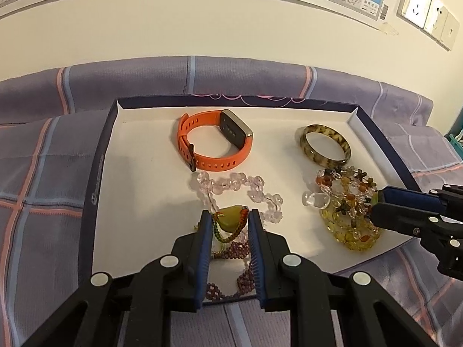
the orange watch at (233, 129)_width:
6.6 centimeters
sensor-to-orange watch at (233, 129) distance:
21.2 centimeters
